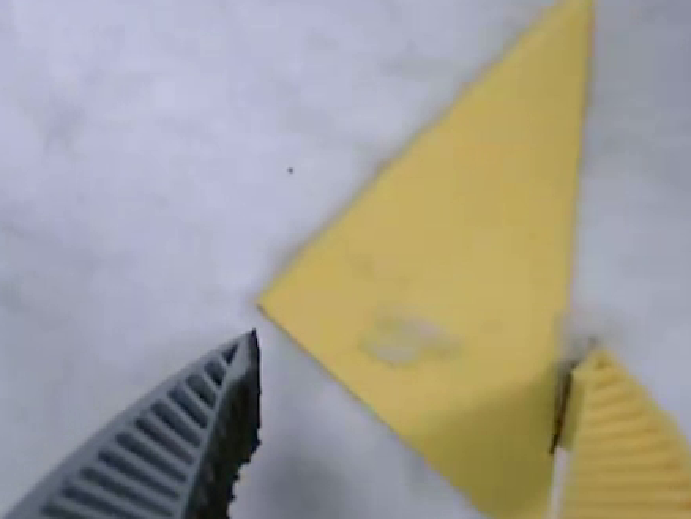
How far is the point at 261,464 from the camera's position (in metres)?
0.14

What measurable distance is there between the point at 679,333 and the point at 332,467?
66 mm

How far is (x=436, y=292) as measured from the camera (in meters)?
0.12

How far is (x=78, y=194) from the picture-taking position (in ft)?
0.41

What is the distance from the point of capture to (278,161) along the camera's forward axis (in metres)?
0.12

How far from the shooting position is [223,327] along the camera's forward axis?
0.430 feet

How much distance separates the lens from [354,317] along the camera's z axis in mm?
124

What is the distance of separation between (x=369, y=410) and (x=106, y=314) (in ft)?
0.17

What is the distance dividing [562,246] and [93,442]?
0.252 feet

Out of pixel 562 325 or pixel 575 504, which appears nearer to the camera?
pixel 575 504

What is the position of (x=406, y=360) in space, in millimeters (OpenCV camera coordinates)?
(10, 18, 125)

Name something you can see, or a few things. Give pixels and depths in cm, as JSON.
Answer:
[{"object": "flat yellow triangle", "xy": [459, 283], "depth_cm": 12.0}]

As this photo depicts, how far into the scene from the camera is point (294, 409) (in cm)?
13.6

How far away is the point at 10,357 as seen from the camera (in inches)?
5.43

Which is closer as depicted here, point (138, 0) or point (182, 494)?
point (182, 494)

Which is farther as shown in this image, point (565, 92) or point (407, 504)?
point (407, 504)

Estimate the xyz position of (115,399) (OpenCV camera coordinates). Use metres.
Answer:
(-0.045, 0.028, 0.139)

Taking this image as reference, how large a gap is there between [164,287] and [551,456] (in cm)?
7.4
